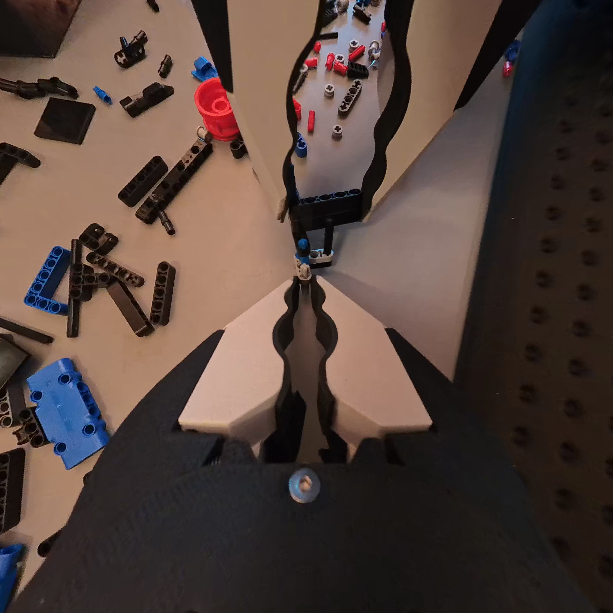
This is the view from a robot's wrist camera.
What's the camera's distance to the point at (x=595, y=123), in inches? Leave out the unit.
6.6
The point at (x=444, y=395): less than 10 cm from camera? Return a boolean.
true
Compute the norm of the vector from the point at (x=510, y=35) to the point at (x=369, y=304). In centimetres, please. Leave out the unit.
11.9
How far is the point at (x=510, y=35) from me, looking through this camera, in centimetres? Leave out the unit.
7.6
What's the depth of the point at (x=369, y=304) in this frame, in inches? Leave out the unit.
6.4
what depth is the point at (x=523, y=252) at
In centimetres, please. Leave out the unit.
15.1
